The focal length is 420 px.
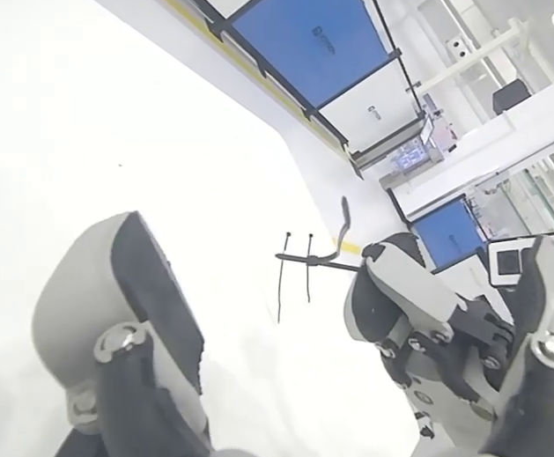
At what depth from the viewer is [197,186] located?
0.449 metres

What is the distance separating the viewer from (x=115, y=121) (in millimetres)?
385

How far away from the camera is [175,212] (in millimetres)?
395

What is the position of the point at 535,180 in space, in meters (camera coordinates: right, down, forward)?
(3.102, -0.585, 4.506)

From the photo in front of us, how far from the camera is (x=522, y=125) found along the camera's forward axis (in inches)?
107.40

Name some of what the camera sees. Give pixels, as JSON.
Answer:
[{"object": "thin black zip tie", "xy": [307, 279]}]

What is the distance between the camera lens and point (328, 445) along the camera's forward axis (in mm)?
407

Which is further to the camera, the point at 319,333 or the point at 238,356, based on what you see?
the point at 319,333

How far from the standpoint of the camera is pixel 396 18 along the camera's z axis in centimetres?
466.5

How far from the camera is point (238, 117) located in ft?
2.082

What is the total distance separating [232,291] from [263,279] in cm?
6.6

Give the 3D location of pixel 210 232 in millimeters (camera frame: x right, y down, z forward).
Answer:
(-66, 4, 431)

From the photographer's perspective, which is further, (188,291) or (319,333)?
(319,333)

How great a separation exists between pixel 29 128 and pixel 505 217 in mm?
5081

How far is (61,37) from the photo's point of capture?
37.5 centimetres

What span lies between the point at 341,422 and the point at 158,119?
0.383m

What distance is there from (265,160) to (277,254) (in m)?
0.195
